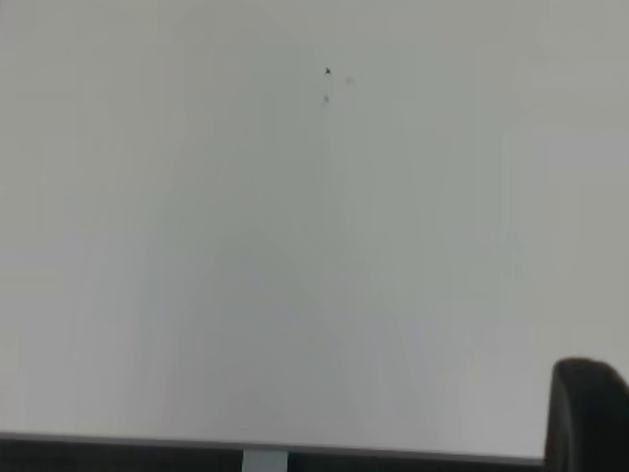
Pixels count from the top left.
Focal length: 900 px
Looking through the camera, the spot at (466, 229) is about 51 centimeters away.
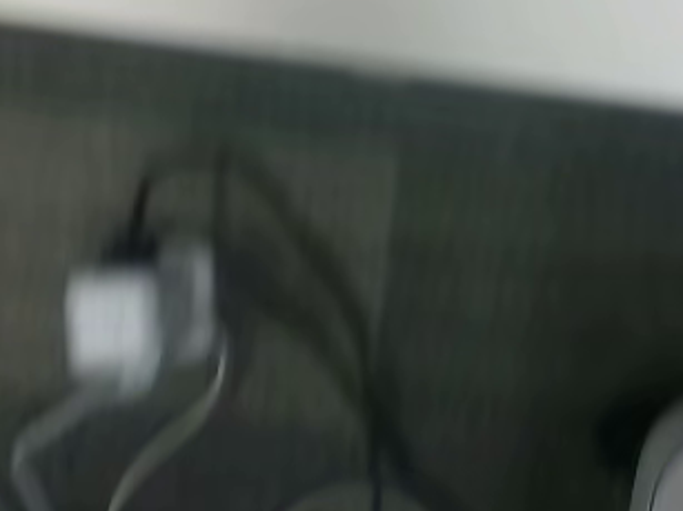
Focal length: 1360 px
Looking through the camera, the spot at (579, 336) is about 109 centimeters away.
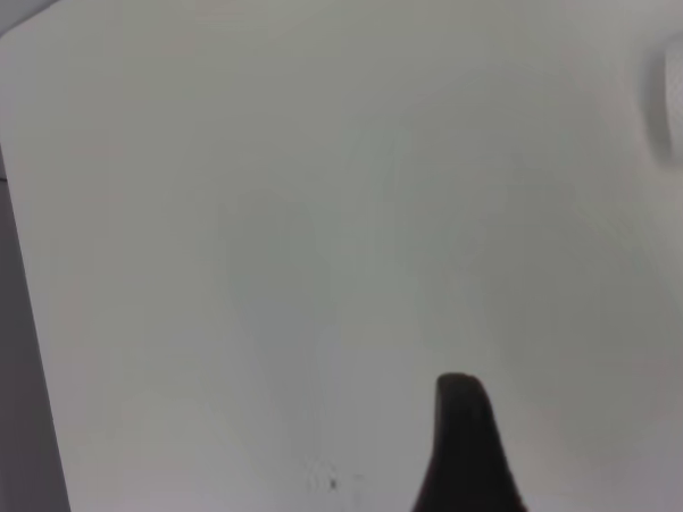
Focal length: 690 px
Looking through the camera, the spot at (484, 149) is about 40 centimeters away.
